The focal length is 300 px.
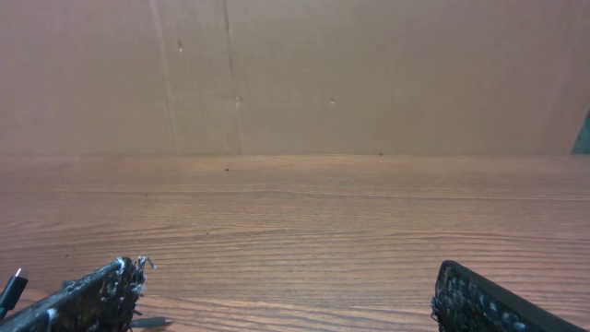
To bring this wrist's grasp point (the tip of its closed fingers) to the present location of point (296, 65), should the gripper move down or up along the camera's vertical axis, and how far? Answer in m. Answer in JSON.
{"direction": "up", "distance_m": 0.222}

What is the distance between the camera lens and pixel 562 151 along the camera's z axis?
0.59 m

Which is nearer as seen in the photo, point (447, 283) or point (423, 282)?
point (447, 283)

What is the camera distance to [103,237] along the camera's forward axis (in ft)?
1.35

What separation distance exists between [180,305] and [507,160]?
24.30 inches

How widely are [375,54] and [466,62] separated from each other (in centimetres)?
16.2

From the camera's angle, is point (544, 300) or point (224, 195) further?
point (224, 195)

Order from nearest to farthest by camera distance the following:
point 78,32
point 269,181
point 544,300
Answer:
point 544,300 → point 269,181 → point 78,32

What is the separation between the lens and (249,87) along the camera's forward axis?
0.59 metres

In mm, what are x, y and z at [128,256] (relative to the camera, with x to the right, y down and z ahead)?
(-207, 117, 375)

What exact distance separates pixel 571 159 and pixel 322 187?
49.0 cm

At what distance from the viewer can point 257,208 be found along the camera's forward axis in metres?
0.46

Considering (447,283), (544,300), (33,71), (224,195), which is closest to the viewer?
(447,283)

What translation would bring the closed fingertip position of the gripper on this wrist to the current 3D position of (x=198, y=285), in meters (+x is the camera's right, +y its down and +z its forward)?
(-0.103, 0.098, 0.233)

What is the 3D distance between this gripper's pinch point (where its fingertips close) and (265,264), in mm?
272

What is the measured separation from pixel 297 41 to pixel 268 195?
28.7cm

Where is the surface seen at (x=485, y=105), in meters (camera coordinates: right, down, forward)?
(0.367, -0.112, 0.565)

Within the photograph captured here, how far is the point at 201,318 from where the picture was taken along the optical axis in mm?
291

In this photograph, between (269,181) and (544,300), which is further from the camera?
(269,181)

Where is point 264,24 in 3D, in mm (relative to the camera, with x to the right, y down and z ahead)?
(-51, -255, 543)

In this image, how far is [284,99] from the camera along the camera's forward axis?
59.8 cm

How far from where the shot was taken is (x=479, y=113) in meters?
0.57

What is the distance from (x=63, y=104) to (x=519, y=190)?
0.90 metres

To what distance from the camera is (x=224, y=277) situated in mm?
338

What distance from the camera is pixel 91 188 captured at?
54.5 centimetres

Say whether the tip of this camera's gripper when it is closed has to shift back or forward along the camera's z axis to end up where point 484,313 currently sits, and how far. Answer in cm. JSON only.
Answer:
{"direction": "back", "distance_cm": 2.2}

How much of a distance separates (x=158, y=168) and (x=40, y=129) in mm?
322
